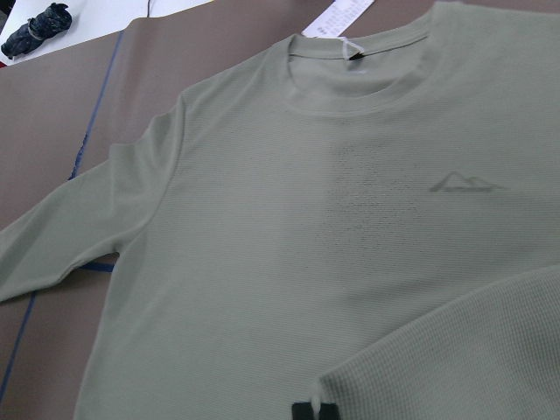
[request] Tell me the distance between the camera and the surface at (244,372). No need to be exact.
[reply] 371 mm
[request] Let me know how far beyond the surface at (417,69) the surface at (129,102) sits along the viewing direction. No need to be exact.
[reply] 212 mm
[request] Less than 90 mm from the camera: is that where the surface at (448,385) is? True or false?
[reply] false
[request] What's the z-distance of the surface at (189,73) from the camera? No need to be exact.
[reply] 563 mm
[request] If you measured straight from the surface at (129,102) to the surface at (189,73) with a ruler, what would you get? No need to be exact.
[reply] 112 mm
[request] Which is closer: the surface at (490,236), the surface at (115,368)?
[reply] the surface at (490,236)
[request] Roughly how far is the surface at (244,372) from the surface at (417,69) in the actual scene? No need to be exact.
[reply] 331 mm
